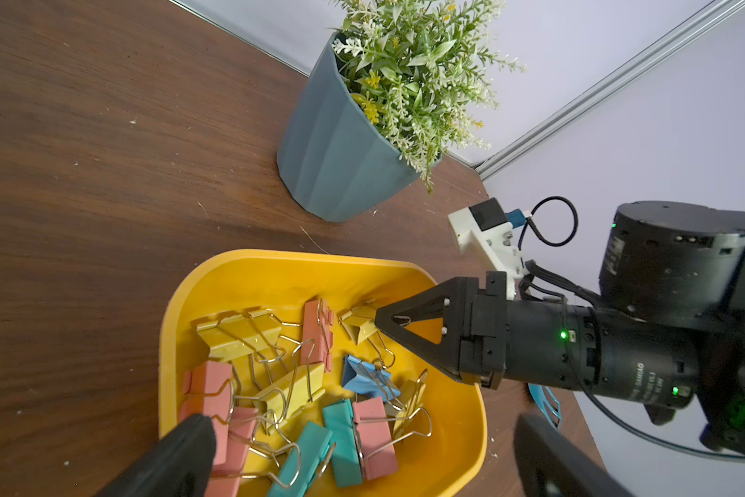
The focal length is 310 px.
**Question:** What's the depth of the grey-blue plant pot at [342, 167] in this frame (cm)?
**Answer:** Approx. 26.4 centimetres.

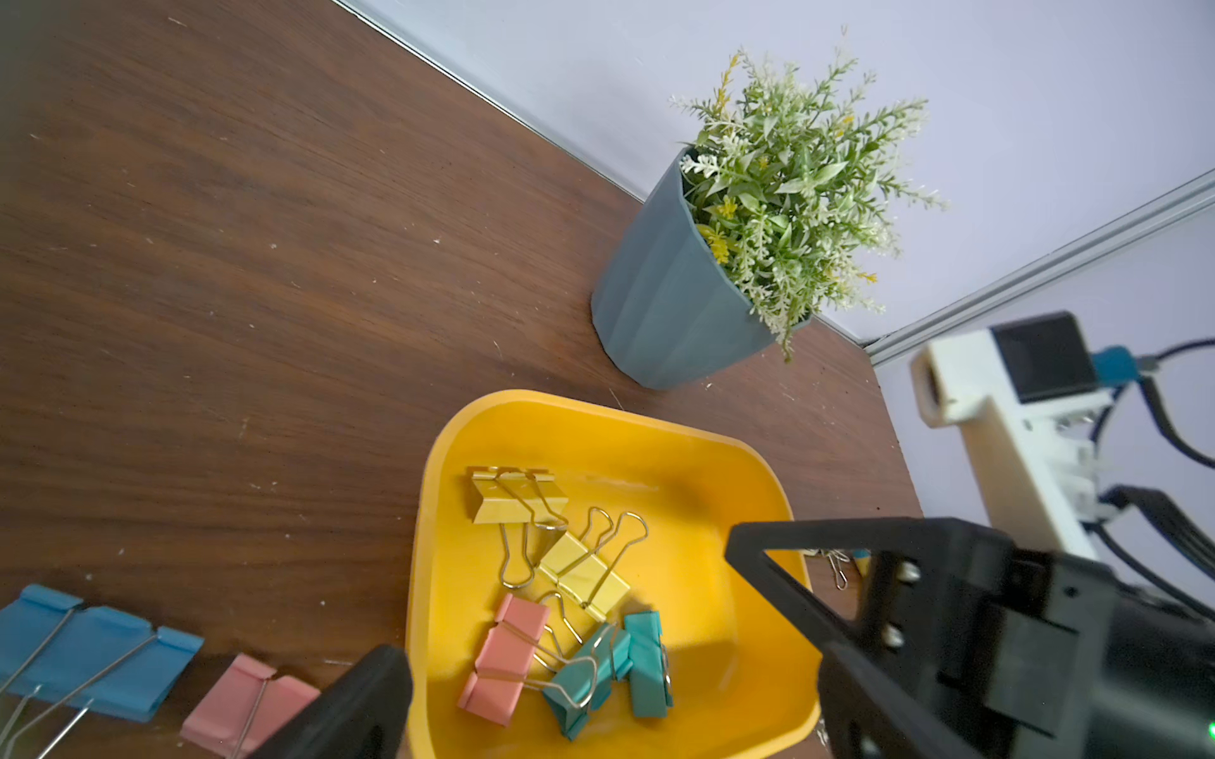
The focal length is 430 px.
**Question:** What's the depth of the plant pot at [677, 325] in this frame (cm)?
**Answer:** Approx. 28.1 centimetres.

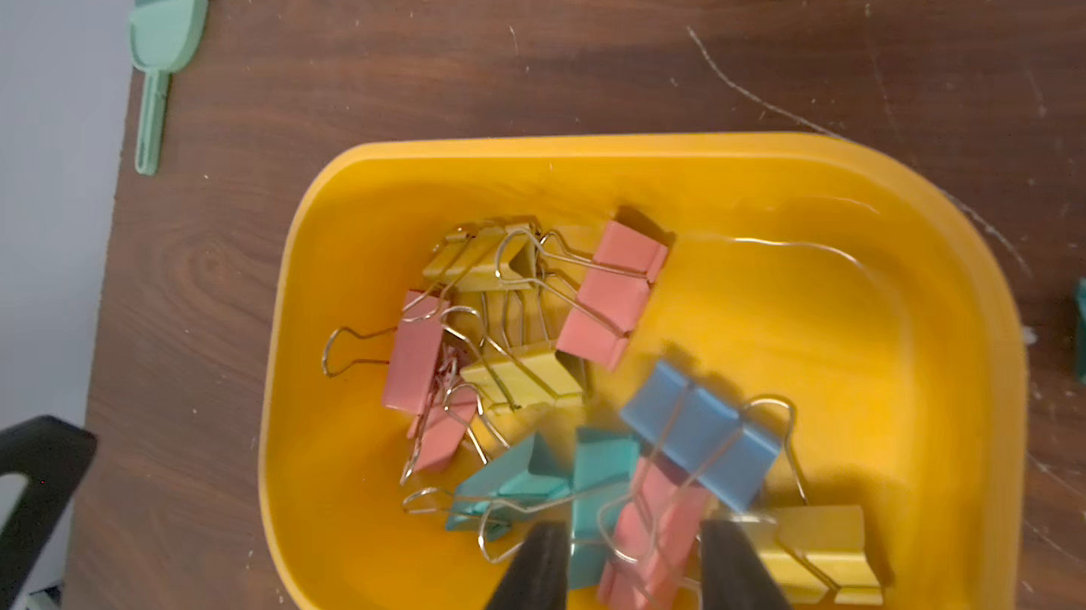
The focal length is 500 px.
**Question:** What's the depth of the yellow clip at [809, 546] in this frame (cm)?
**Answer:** Approx. 15.3 centimetres.

